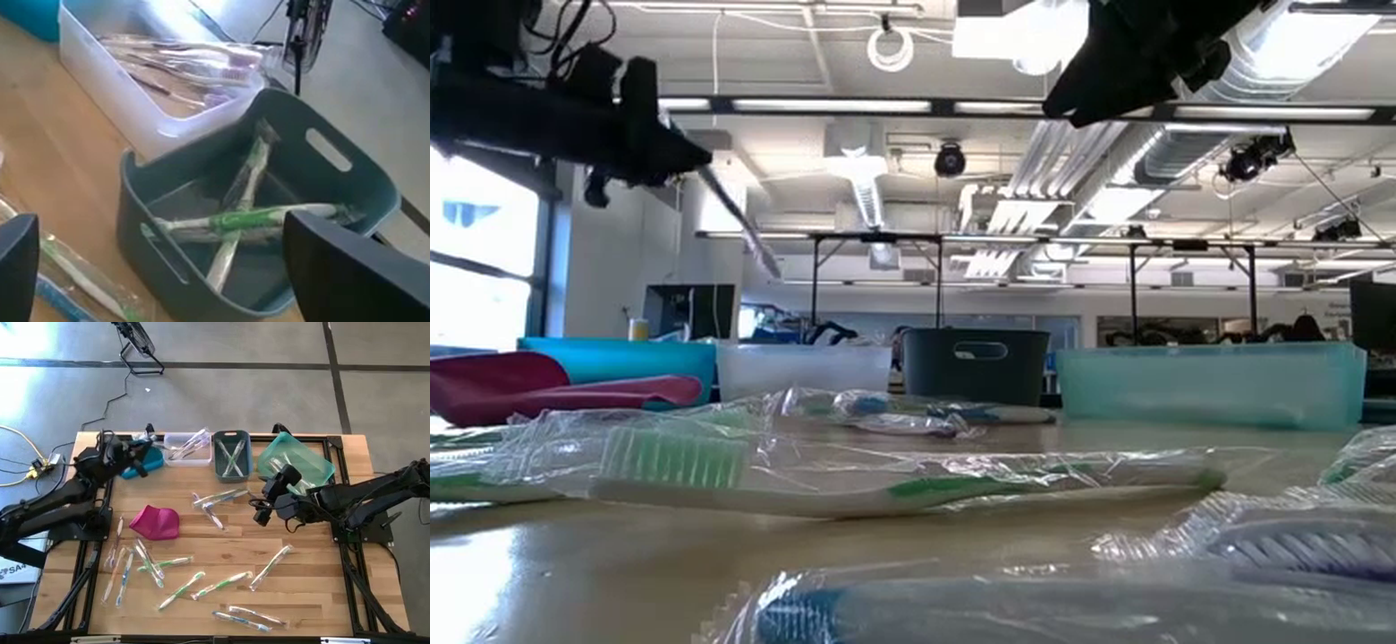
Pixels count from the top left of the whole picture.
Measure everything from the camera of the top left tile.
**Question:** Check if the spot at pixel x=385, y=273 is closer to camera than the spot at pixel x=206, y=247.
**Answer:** yes

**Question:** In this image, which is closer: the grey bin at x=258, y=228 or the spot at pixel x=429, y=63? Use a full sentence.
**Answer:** For the grey bin at x=258, y=228 versus the spot at pixel x=429, y=63, closer to the camera is the grey bin at x=258, y=228.

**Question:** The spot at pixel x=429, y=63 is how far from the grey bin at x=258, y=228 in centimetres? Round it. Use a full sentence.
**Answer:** The Euclidean distance from the grey bin at x=258, y=228 to the spot at pixel x=429, y=63 measures 272 cm.

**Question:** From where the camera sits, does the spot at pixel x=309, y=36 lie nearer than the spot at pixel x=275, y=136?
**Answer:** no

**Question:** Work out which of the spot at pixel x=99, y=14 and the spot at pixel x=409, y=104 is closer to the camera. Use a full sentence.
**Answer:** For the spot at pixel x=99, y=14 versus the spot at pixel x=409, y=104, closer to the camera is the spot at pixel x=99, y=14.

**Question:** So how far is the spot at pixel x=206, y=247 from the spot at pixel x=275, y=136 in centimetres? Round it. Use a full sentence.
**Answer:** In the real scene, the spot at pixel x=206, y=247 and the spot at pixel x=275, y=136 are separated by 13 cm, point to point.

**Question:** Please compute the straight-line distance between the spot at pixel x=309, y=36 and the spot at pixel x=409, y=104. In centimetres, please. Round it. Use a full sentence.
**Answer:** The spot at pixel x=309, y=36 and the spot at pixel x=409, y=104 sit about 86 cm from each other.

